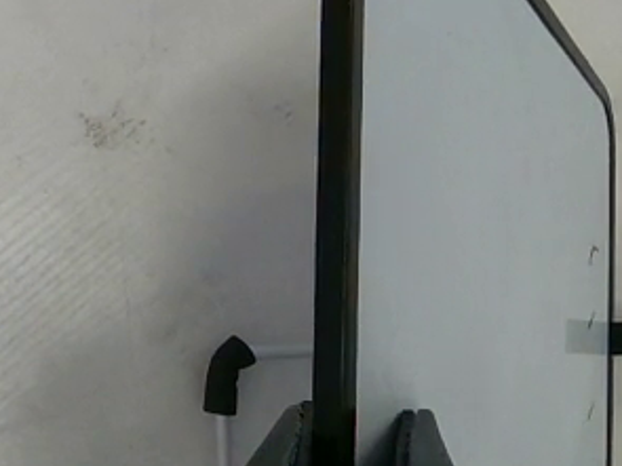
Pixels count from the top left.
- The spot at column 359, row 3 is how far from the camera, in centimeters?
- 13.7 centimeters, roughly.
- depth from camera for the spot at column 258, row 380
Give it in centimeters.
- About 27.9 centimeters from the camera.
- Estimate depth: the spot at column 391, row 365. Give it in centimeters.
- 14.1 centimeters, roughly.
- Is the spot at column 256, row 357 more distant from the camera than 16 centimeters?
- yep
- 20 centimeters: is the spot at column 306, row 456 farther than that from the camera?
- nope
- Which is farther away in this picture, the spot at column 85, row 55 or the spot at column 407, row 372?
- My answer is the spot at column 85, row 55.
- Length of the straight line joining the spot at column 85, row 55 and the spot at column 258, row 380, in centimeters?
- Estimated: 11.7 centimeters.
